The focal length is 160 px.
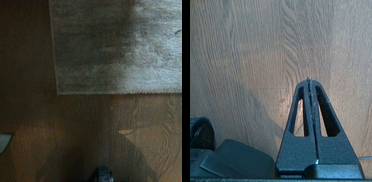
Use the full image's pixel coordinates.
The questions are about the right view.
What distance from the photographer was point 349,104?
474mm

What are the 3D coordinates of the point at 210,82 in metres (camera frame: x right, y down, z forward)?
(-0.204, -0.024, 0.496)

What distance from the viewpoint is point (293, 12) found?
0.393 m

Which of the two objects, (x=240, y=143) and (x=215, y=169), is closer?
(x=215, y=169)

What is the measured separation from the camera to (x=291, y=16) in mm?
396

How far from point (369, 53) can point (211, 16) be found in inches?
16.36

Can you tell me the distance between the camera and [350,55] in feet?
1.362

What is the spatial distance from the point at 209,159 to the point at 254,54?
0.275 meters

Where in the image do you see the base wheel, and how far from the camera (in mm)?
(190,132), 452 mm

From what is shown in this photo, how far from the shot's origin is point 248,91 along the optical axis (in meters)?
0.493

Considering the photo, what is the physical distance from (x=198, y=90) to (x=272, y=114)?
0.765ft

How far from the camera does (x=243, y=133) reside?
1.837 ft

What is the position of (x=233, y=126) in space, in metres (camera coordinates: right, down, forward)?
(-0.154, 0.117, 0.552)

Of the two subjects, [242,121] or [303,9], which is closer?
[303,9]

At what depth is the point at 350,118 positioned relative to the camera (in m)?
0.492

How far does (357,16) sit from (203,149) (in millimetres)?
488

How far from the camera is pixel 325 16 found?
0.386 meters
